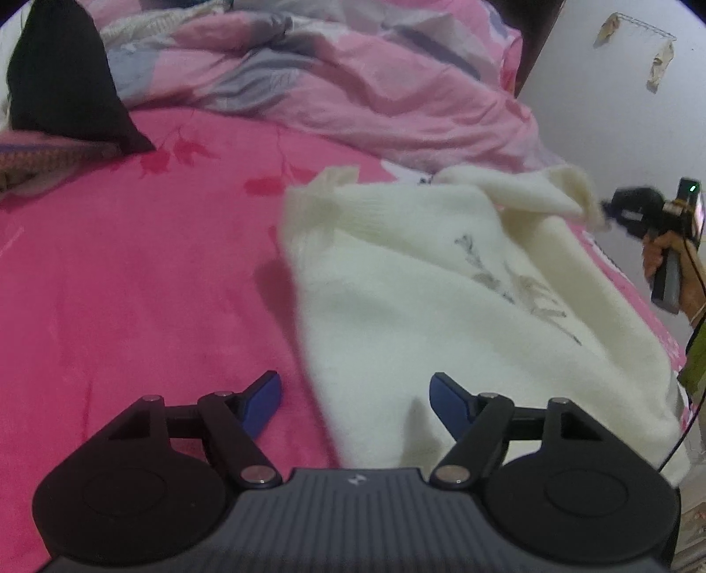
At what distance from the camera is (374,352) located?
0.557 feet

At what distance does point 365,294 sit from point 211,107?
433mm

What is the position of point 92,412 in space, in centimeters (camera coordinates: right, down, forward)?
(-11.9, 5.1, 10.6)

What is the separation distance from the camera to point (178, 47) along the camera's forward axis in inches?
14.46

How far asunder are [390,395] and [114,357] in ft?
0.46

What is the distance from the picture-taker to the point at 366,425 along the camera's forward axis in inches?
5.73

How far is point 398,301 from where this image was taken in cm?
18.8

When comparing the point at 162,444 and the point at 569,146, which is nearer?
the point at 162,444

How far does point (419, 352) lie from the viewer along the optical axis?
0.582ft

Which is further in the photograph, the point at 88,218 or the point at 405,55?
the point at 405,55

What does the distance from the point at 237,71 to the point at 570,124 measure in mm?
1785

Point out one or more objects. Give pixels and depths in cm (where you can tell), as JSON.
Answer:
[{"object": "black cloth", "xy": [62, 79]}, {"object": "pink bed sheet", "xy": [133, 287], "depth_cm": 16.3}, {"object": "white sweater", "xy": [441, 318]}, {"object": "rumpled pink quilt", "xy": [331, 79], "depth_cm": 44.9}]

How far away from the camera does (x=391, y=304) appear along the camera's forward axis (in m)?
0.19

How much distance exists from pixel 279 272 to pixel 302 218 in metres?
0.05

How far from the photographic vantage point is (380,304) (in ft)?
0.60

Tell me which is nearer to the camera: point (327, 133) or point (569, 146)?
point (327, 133)

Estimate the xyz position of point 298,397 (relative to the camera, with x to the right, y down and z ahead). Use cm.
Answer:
(-2.9, 4.8, 15.7)

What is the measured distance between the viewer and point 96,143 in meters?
0.23
